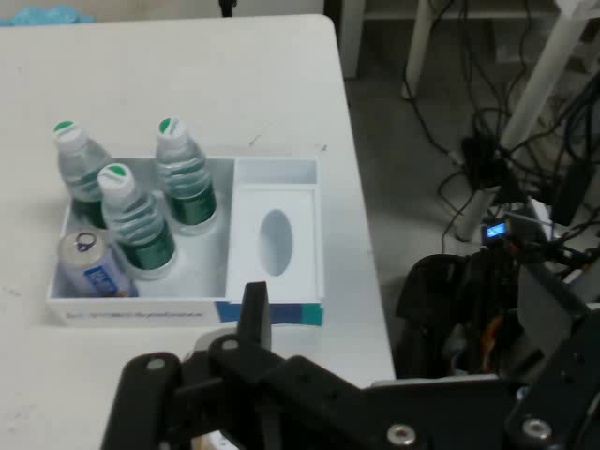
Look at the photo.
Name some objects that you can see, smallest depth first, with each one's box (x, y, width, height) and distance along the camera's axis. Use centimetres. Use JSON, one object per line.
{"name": "silver blue can", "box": [59, 230, 79, 67], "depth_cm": 57.5}
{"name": "clear plastic water bottle", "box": [98, 163, 78, 116], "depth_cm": 59.0}
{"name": "clear plastic water bottle", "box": [53, 121, 59, 107], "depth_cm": 60.2}
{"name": "clear plastic water bottle", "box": [156, 117, 61, 117], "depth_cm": 63.2}
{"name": "white storage box", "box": [47, 158, 277, 168], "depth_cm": 67.0}
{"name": "blue plastic bag", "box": [0, 6, 96, 20], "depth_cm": 136.2}

